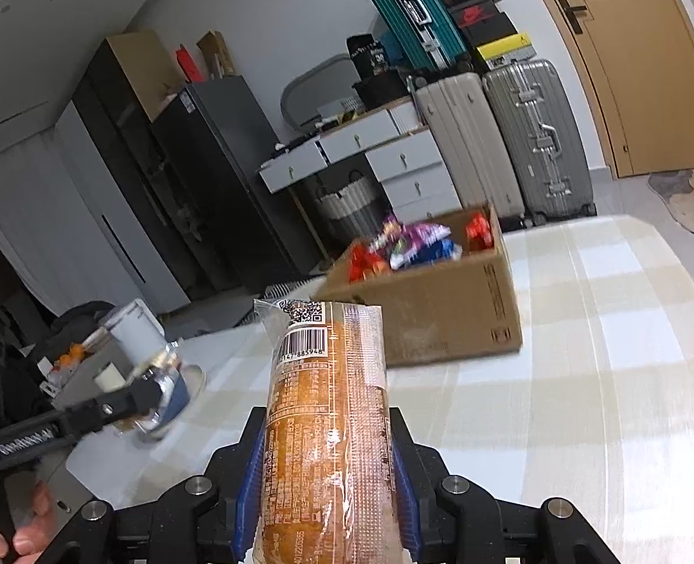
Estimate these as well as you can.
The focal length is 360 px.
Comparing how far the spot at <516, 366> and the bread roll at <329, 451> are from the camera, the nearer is the bread roll at <329, 451>.
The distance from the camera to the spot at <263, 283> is 266.3 cm.
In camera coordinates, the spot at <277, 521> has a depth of 7.6 cm.
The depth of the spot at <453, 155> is 164.6 cm.
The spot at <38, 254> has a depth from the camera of 255.2 cm.
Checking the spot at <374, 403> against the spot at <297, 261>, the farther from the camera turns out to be the spot at <297, 261>.
